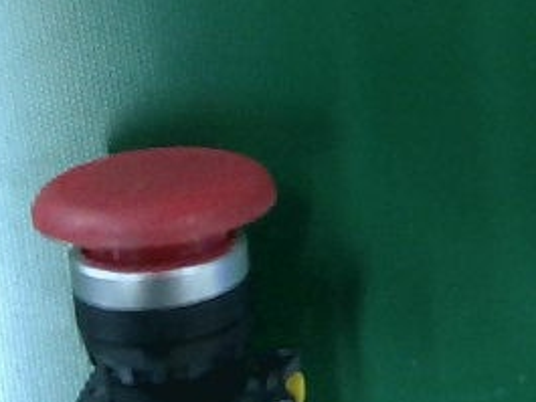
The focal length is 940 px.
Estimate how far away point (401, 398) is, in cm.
17.4
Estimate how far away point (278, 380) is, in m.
0.16
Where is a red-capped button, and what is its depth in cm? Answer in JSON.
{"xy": [170, 205], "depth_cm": 14.2}
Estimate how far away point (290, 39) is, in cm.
16.3
